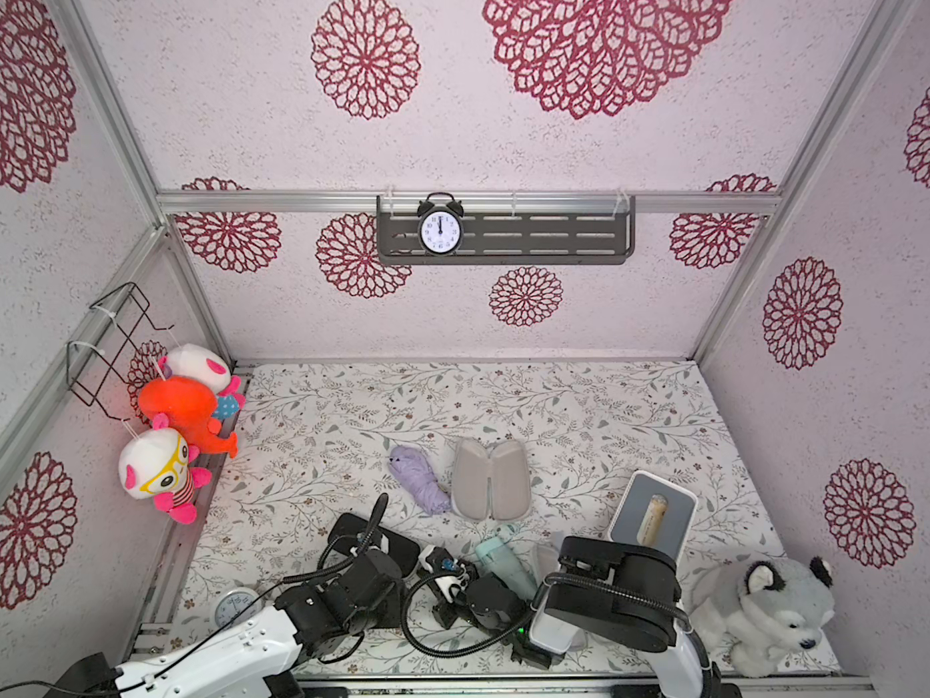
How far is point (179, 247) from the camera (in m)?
1.01
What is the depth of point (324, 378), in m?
1.21
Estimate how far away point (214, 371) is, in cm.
96.3
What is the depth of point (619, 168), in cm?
91.8
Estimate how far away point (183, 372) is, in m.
0.96
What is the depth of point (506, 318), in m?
1.20
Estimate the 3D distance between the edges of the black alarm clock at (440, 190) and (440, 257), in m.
0.13
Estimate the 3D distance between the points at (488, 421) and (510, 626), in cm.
51.3
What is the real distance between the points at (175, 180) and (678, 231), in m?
0.99
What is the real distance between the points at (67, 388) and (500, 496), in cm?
73.7
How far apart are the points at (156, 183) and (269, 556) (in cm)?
72.9
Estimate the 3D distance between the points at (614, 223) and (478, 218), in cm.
26.1
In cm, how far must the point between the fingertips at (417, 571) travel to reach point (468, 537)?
11.8
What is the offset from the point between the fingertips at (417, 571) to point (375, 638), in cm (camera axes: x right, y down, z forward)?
-6.7, 9.2, -6.1
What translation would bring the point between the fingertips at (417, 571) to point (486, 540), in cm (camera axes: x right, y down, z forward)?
12.8, -4.6, 3.6
